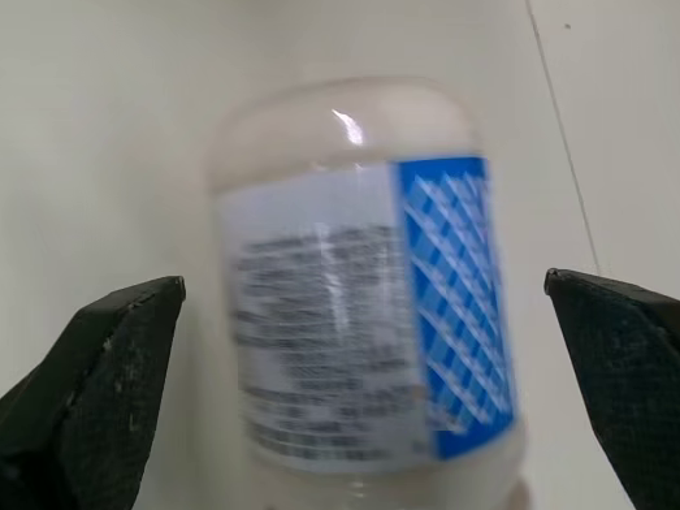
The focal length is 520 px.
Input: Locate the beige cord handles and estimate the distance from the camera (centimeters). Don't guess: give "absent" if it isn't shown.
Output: absent
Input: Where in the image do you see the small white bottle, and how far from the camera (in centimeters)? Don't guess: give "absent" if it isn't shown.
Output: (x=366, y=322), 7.5 cm
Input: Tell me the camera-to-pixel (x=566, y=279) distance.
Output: About 9.3 cm
